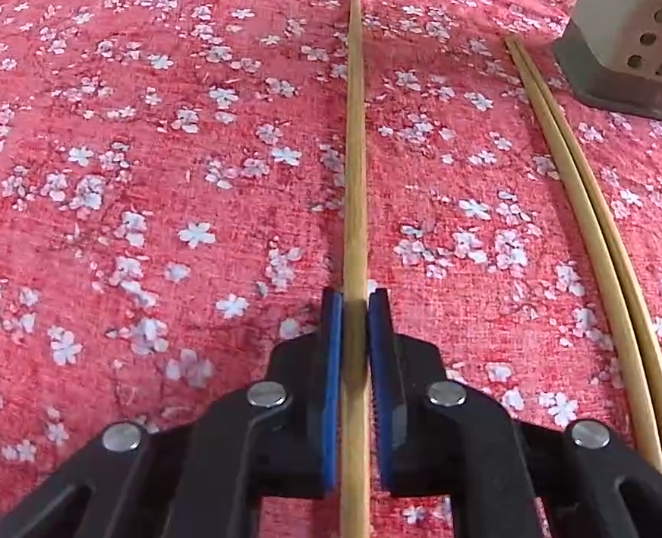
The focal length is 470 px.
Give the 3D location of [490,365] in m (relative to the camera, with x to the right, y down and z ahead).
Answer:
(0.047, 0.030, 0.131)

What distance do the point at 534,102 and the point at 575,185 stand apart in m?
0.052

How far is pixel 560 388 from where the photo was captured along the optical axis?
0.420 feet

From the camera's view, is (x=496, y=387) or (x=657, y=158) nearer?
(x=496, y=387)

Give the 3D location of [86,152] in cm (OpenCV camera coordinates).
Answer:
(-9.3, -4.0, 15.5)

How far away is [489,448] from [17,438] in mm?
121

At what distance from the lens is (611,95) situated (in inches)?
7.68

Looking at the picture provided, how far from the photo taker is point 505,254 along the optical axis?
0.495 feet

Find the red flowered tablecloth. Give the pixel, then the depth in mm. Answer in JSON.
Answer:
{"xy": [52, 190], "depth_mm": 145}

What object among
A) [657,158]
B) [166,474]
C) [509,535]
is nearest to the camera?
[509,535]

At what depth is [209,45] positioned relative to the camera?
0.193m

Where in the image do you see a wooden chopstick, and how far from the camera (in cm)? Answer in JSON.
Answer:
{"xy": [355, 152], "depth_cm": 16.3}

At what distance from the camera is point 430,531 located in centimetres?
10.7

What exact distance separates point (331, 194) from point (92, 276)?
83 millimetres

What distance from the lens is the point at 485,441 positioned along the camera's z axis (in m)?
0.069

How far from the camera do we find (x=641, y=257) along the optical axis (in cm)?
15.5

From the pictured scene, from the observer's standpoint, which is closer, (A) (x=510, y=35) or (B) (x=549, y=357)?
(B) (x=549, y=357)

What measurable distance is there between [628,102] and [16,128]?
0.294m

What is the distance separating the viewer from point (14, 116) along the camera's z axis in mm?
161
